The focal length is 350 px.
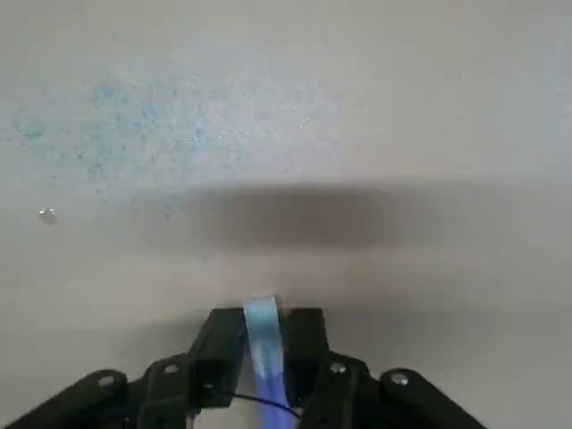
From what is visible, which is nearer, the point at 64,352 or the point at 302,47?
the point at 302,47

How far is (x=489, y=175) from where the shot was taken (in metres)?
0.157

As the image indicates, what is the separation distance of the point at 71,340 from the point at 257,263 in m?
0.101

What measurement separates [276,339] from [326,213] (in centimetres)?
6.2

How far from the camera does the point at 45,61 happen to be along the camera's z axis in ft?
0.497

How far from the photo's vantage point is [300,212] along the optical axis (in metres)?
0.160

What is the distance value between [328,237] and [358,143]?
0.147 ft

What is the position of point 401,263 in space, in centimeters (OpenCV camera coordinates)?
(5.3, 2.1, 16.2)

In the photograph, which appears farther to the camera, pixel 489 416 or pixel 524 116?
pixel 489 416

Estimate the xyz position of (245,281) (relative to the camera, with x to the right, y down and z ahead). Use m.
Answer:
(-0.021, 0.030, 0.164)

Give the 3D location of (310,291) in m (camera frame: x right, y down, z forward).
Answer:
(0.010, 0.035, 0.165)

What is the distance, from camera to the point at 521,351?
0.168 metres

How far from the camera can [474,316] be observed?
16.6 centimetres

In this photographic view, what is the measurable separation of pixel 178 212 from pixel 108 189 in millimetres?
34

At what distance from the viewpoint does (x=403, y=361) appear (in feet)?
0.556

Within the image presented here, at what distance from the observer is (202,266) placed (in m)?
0.163

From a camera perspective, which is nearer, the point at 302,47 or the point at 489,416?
the point at 302,47

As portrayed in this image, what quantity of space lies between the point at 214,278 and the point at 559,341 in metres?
0.170

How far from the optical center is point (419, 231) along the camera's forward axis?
160 millimetres

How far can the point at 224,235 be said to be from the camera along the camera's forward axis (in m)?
0.161

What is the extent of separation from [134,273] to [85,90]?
0.282ft
